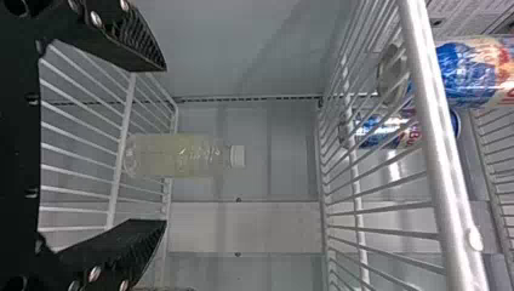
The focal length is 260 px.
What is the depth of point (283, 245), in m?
0.440
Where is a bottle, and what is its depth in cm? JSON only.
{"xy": [181, 154], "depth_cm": 32.2}
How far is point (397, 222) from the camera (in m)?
0.438
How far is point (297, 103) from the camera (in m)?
0.510
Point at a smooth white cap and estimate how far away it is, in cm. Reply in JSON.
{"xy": [236, 148], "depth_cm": 33.6}
